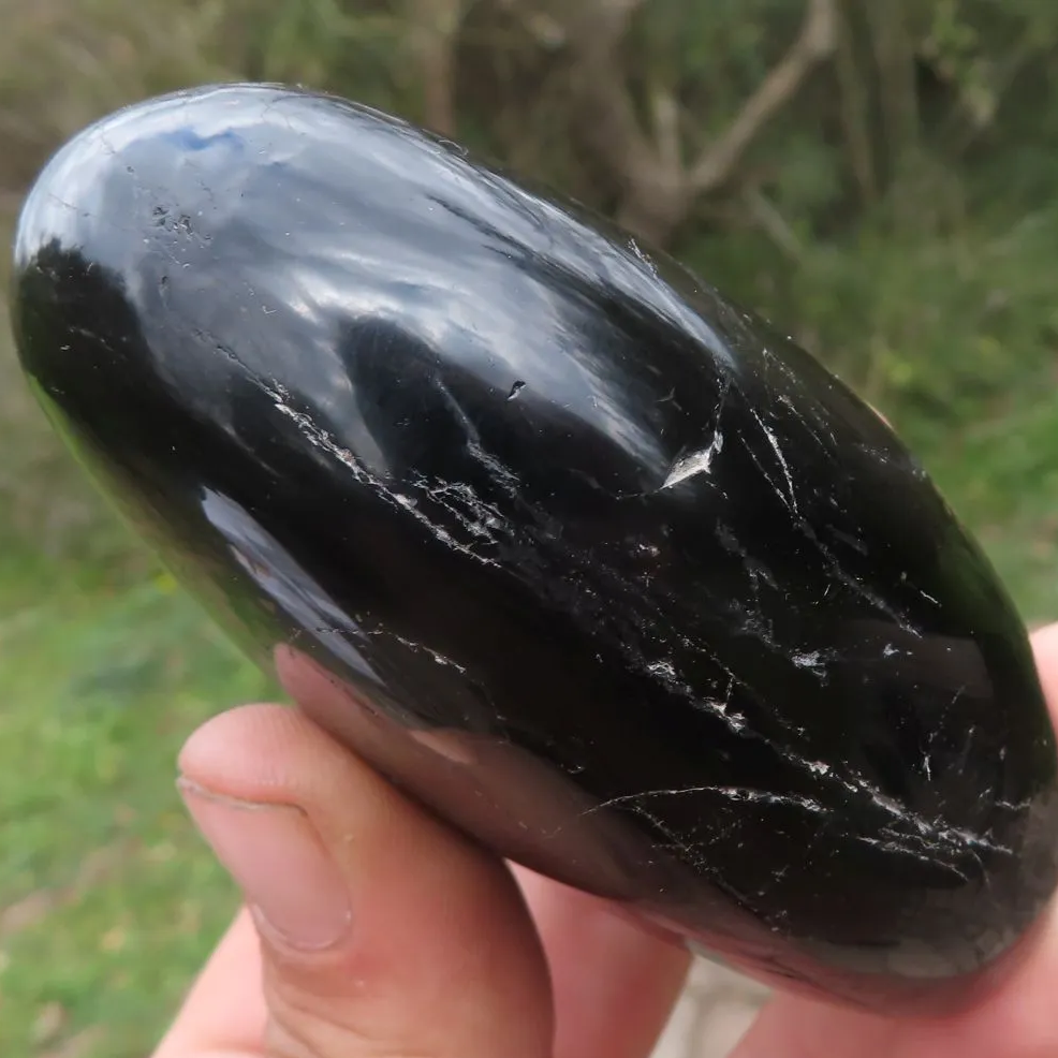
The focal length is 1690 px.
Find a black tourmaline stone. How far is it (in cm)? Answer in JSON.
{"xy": [548, 532], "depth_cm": 11.6}
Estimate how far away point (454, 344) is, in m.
0.115
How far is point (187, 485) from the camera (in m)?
0.118
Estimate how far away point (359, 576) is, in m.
0.117
